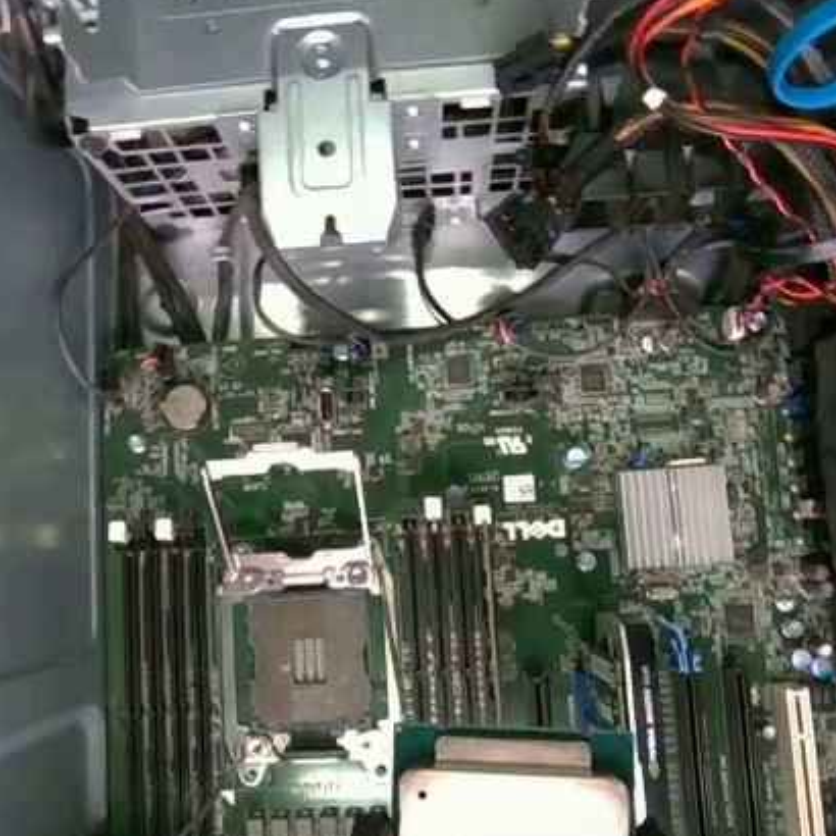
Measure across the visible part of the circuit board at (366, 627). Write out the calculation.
Real size: about 30.8 cm
Endpoints: (109, 631), (828, 621)
Size in pixels = sqrt((828 - 109)^2 + (631 - 621)^2) = 719 px
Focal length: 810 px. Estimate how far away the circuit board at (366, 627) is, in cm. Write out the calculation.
Distance from the camera = focal length * real size / size in pixels = 810 * 30.8 / 719 = 34.7 cm
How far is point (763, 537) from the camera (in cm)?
34.5
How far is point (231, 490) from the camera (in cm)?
35.3
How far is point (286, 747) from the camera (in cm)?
34.4
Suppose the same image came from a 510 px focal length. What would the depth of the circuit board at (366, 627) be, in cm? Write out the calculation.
Distance from the camera = focal length * real size / size in pixels = 510 * 30.8 / 719 = 21.8 cm
